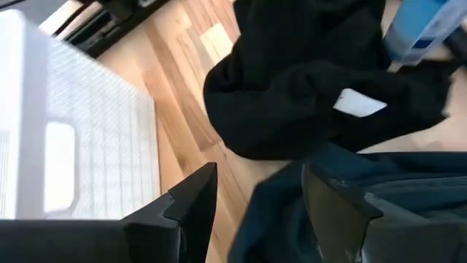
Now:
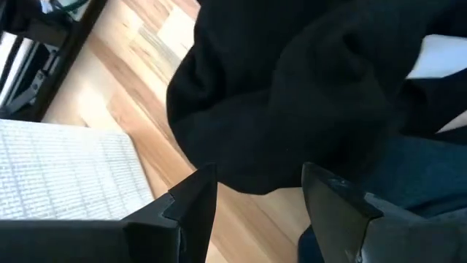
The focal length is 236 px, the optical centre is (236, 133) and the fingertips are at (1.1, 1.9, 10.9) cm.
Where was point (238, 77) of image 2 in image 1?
[250, 81]
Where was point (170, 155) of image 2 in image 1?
[180, 123]
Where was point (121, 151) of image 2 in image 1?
[146, 109]
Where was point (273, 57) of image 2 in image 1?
[271, 75]
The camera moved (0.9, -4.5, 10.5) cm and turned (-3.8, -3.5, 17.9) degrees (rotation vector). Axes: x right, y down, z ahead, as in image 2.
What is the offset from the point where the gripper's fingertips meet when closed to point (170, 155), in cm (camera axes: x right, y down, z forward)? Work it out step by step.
Match in image 1: (180, 123)
Lens distortion: small
Without the rotation = (180, 123) rotated by (3.8, 3.5, -17.9) degrees = (192, 123)
Shift in y = 123 − 155 = -32 px
Pixels from centre = 123 − 133 = -10 px
Depth = (focal length × move down − pixels from centre × move ahead) / shift = (236 × (-4.5) − (-10) × 10.5) / (-32) = (-1062 − (-105)) / (-32) = -957 / (-32) = 29.9 cm
Right of the camera = (x − centre x) × depth / focal length = (170 − 236) × 29.9 / 236 = -8.4 cm
Down from the camera = (y − centre y) × depth / focal length = (155 − 133) × 29.9 / 236 = 2.8 cm
Offset = (right, down, depth) − fingertips = (-8.4, 2.8, 29.9) − (1.1, 1.9, 10.9) = (-9.5, 0.9, 19.0) cm
Between the fingers? no
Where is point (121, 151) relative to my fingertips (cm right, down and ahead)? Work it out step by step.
Match in image 1: (146, 109)
Lens distortion: small
Without the rotation = (146, 109) rotated by (3.8, 3.5, -17.9) degrees = (156, 120)
Shift in x = 156 − 121 = 35 px
Pixels from centre = 156 − 236 = -80 px
Depth = (focal length × move right − pixels from centre × move ahead) / shift = (236 × 0.9 − (-80) × 10.5) / 35 = (212.4 − (-840)) / 35 = 1052.4 / 35 = 30.1 cm
Right of the camera = (x − centre x) × depth / focal length = (121 − 236) × 30.1 / 236 = -14.7 cm
Down from the camera = (y − centre y) × depth / focal length = (151 − 133) × 30.1 / 236 = 2.3 cm
Offset = (right, down, depth) − fingertips = (-14.7, 2.3, 30.1) − (1.1, 1.9, 10.9) = (-15.8, 0.4, 19.2) cm
Between the fingers? no
